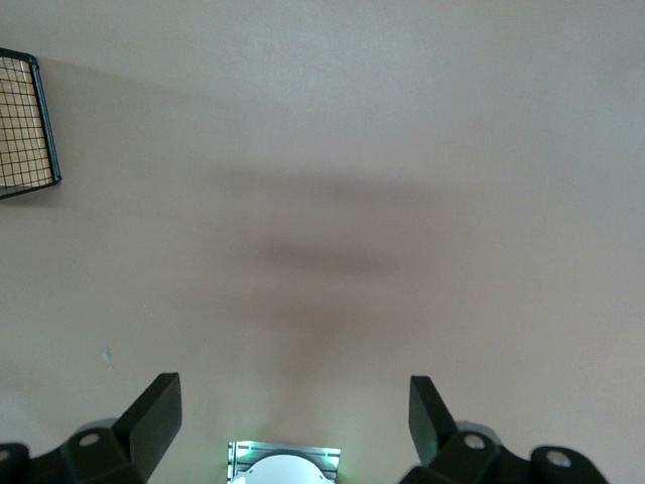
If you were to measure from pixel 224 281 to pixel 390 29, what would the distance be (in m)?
0.401

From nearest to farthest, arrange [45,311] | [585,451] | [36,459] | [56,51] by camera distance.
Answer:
[36,459]
[56,51]
[45,311]
[585,451]

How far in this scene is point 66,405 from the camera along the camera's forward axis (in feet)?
2.126

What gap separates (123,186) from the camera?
52.7 centimetres

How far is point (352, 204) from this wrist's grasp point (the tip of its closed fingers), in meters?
0.390

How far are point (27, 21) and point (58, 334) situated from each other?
43.4 centimetres

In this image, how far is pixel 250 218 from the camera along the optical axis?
21.28 inches

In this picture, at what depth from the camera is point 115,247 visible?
555mm

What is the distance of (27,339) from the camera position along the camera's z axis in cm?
60.5

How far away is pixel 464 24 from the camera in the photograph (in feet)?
1.520

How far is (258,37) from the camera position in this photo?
46.8 centimetres

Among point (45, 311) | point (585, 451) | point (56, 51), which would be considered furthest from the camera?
point (585, 451)

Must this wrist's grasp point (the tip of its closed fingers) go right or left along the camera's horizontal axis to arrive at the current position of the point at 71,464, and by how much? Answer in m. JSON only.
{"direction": "left", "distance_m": 0.054}

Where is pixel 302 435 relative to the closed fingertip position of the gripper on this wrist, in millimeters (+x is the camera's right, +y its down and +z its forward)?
(-28, 270, 505)

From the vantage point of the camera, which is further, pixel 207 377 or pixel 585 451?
pixel 585 451

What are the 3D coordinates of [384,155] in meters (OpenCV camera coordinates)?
(0.078, -0.116, 0.513)

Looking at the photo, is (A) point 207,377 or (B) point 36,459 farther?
(A) point 207,377

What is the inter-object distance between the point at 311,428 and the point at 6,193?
570 mm

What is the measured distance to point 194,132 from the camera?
50.3 cm

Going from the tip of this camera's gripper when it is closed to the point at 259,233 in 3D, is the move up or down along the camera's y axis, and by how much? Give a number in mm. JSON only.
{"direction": "up", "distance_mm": 74}

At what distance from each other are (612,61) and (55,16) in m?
0.676

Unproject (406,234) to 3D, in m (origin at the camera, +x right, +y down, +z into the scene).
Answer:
(0.115, -0.013, 0.549)

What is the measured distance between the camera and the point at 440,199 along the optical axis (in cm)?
53.3

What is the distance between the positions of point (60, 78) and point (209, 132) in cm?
19.2

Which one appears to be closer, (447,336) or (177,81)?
(177,81)

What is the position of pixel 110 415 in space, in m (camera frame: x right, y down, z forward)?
(-0.364, 0.292, 0.655)

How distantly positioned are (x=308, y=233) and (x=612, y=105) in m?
0.426
